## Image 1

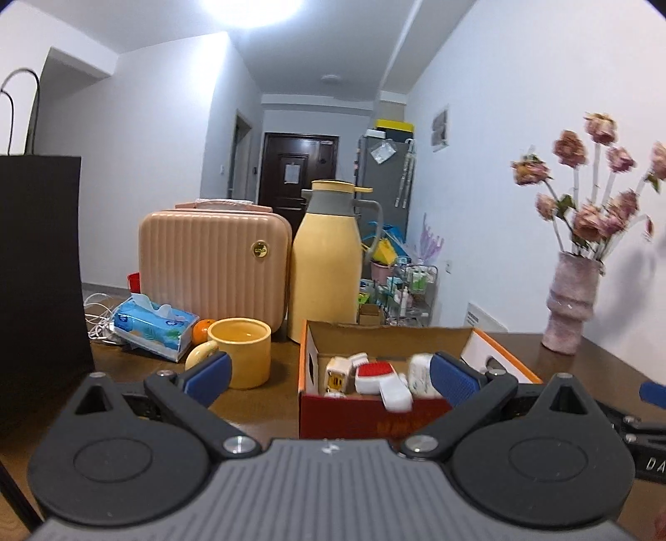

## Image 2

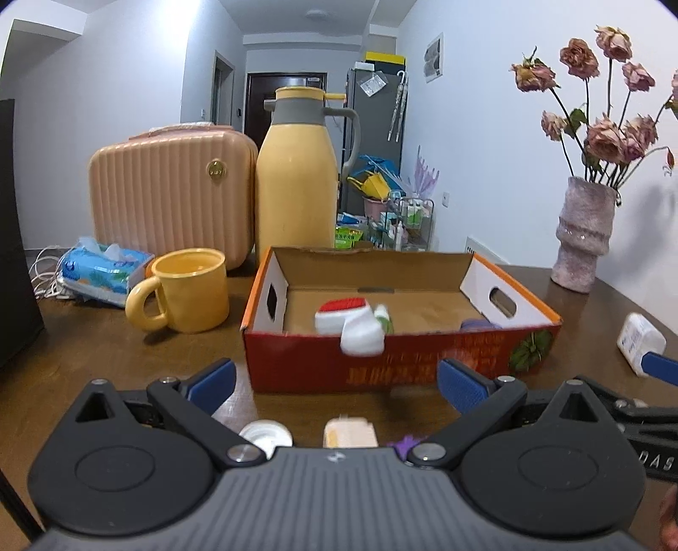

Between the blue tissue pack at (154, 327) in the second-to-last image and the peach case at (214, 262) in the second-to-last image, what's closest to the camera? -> blue tissue pack
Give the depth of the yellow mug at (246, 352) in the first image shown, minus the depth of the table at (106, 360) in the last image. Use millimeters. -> 125
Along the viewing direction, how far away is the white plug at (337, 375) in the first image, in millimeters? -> 426
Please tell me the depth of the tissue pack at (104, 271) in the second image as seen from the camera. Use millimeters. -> 360
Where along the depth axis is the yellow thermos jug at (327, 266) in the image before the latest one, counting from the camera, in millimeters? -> 563
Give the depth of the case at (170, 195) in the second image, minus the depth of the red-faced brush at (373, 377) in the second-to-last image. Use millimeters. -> 68
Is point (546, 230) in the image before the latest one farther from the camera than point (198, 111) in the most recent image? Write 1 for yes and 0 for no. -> 0
